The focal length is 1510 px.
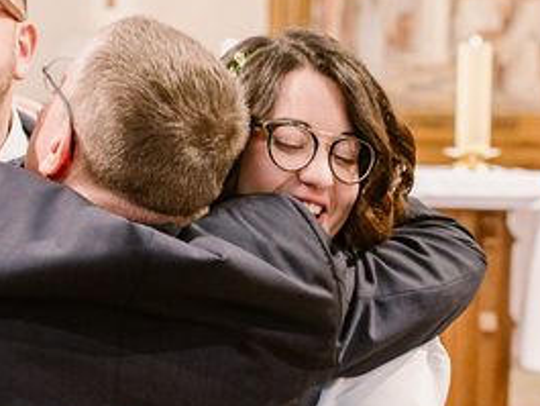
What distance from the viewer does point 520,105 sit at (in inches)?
474

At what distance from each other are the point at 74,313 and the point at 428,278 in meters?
0.54

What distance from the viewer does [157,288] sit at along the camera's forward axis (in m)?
1.28

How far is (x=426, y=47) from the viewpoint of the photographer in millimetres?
12267

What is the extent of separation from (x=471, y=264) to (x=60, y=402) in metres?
0.68

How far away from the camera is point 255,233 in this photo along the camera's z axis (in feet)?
4.55

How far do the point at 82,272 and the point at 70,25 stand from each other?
11.3 m

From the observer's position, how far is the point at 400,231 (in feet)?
6.11

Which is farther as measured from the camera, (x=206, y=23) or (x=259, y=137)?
(x=206, y=23)

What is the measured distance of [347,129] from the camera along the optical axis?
171 cm

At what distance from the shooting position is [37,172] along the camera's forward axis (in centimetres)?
139

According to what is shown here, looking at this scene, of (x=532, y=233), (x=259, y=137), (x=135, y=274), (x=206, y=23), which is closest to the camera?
(x=135, y=274)

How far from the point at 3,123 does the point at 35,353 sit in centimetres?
74

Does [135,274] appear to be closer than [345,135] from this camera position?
Yes

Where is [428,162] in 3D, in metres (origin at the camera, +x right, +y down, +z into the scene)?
(1.25, -0.32, 12.10)

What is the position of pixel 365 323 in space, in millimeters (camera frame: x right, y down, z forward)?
(100, 126, 1587)

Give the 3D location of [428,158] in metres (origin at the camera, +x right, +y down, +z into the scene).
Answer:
(1.24, -0.35, 11.99)

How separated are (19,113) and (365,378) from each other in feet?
2.43

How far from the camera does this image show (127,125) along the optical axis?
4.33 feet

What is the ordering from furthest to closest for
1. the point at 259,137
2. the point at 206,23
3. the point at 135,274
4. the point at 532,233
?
the point at 206,23 → the point at 532,233 → the point at 259,137 → the point at 135,274

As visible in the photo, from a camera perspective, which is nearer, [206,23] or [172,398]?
[172,398]

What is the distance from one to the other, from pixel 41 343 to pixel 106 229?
0.38 ft

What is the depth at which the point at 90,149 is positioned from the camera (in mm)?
1342
